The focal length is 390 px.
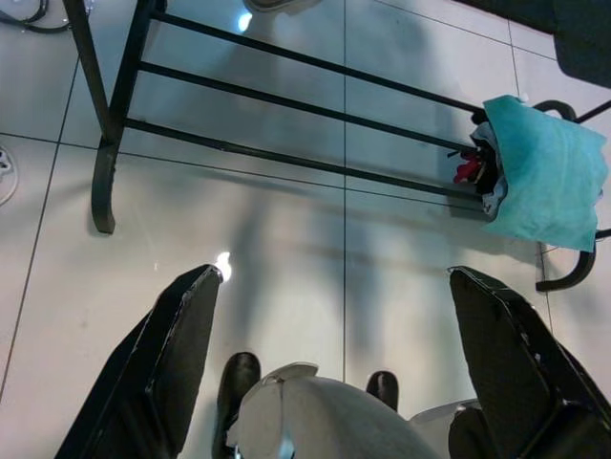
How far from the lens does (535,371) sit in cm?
7.3

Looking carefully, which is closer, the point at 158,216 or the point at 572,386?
the point at 572,386

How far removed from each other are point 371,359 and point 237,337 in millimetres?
265

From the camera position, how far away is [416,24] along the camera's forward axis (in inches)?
36.72

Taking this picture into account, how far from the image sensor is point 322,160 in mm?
794

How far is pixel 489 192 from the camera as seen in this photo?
0.787 m

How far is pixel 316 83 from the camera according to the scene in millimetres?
818

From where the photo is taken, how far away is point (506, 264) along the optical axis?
0.899m

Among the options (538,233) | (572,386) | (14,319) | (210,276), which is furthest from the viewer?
(538,233)

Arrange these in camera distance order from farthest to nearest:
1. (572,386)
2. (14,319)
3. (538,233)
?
(538,233) → (14,319) → (572,386)

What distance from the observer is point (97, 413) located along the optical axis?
2.48 inches

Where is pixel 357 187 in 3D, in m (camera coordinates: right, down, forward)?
(0.103, -0.084, 0.810)

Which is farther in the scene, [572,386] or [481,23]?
[481,23]

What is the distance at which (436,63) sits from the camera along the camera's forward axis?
92.7 cm

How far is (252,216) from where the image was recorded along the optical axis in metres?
0.723

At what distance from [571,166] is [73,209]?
93.3 centimetres

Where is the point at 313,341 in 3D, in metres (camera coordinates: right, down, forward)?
(0.009, 0.212, 0.715)

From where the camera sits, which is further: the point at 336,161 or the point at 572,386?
the point at 336,161

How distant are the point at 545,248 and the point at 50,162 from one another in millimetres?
1072

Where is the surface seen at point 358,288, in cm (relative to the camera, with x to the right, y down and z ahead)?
(9.9, 12.0, 76.6)

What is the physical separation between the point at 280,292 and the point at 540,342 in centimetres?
65.1

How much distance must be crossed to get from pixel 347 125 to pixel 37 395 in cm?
72.5

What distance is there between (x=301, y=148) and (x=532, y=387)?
73.7 cm
